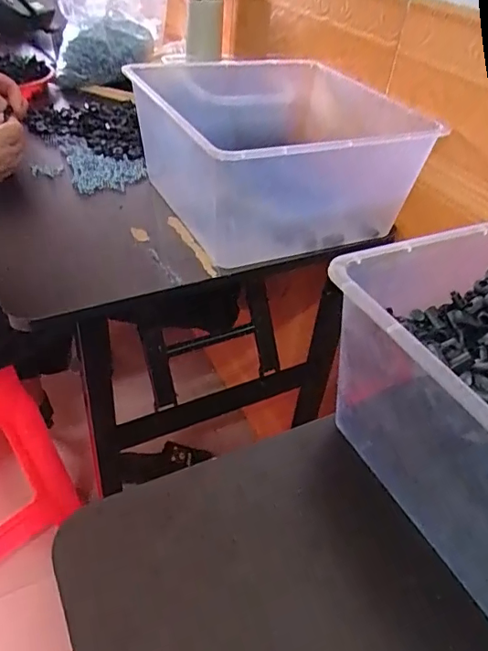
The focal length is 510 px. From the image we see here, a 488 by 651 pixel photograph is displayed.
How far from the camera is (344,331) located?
35.9 centimetres

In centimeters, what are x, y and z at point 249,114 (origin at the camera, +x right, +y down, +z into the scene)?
(0.9, -31.0, 75.5)

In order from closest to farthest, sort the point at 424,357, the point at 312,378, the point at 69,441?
the point at 424,357 → the point at 312,378 → the point at 69,441

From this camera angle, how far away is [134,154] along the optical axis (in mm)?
735

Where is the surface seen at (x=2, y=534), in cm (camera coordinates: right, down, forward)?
(-42.0, 36.3, 89.3)

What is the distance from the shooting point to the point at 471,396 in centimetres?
25.9

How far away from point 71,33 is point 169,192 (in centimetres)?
36.0

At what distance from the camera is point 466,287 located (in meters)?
0.416

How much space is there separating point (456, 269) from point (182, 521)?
0.910 feet

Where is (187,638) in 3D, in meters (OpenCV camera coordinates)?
(-0.037, 0.209, 0.342)

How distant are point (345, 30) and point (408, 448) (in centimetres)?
54.7

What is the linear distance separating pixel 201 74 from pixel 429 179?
0.322 metres

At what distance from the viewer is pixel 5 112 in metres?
0.655

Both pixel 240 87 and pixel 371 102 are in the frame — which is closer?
pixel 371 102

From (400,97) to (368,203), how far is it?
0.140 m

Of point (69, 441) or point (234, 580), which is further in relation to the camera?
point (69, 441)

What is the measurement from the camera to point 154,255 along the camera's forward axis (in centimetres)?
56.8

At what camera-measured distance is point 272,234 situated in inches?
23.32

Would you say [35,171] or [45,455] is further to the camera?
[45,455]

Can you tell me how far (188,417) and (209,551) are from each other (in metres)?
0.366

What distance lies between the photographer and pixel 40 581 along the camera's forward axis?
96.8cm

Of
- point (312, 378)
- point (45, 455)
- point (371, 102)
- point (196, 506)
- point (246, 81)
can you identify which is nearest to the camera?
point (196, 506)

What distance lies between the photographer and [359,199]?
1.935ft
